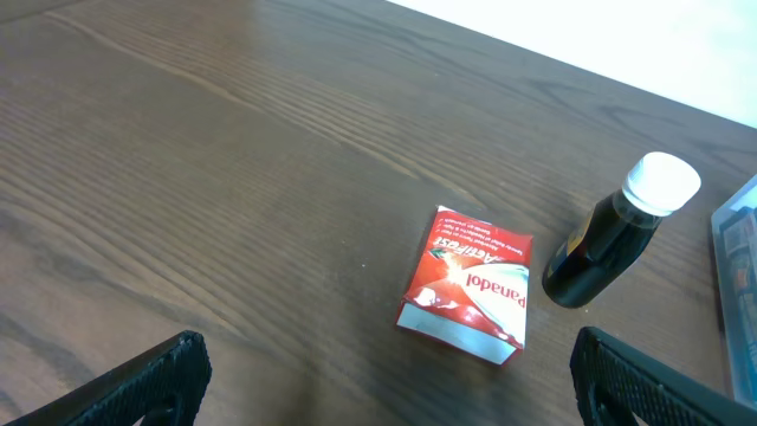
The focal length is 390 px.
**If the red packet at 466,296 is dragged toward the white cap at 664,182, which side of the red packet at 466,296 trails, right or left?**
Left

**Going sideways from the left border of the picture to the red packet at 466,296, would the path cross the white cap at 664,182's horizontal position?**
No

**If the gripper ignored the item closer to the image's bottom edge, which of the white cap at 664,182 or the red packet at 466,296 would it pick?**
The white cap

